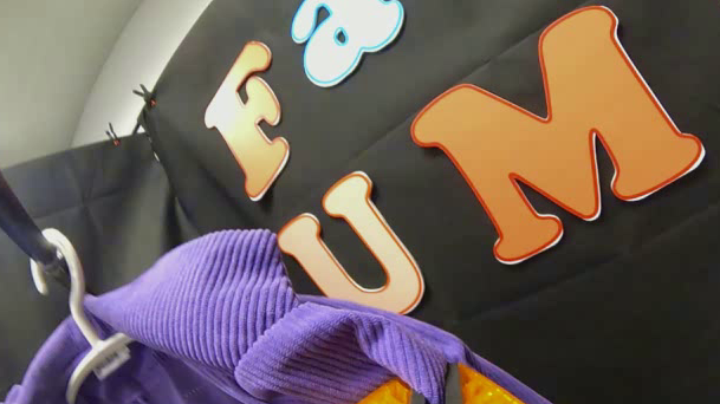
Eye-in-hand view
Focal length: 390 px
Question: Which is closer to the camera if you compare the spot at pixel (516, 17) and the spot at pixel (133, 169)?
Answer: For the spot at pixel (516, 17) versus the spot at pixel (133, 169), closer to the camera is the spot at pixel (516, 17).

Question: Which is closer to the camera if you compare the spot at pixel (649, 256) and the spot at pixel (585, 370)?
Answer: For the spot at pixel (649, 256) versus the spot at pixel (585, 370), closer to the camera is the spot at pixel (649, 256).

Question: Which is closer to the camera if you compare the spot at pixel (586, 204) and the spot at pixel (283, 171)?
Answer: For the spot at pixel (586, 204) versus the spot at pixel (283, 171), closer to the camera is the spot at pixel (586, 204).

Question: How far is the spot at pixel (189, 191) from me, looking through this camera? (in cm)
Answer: The distance from the camera to the spot at pixel (189, 191) is 105.8 cm.

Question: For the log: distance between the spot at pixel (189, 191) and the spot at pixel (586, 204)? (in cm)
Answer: The distance of the spot at pixel (189, 191) from the spot at pixel (586, 204) is about 102.3 cm.

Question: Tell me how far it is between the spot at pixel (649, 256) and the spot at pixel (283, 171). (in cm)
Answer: The segment joining the spot at pixel (649, 256) and the spot at pixel (283, 171) has a length of 74.6 cm.

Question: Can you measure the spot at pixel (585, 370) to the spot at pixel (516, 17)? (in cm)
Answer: The segment joining the spot at pixel (585, 370) and the spot at pixel (516, 17) has a length of 73.9 cm.

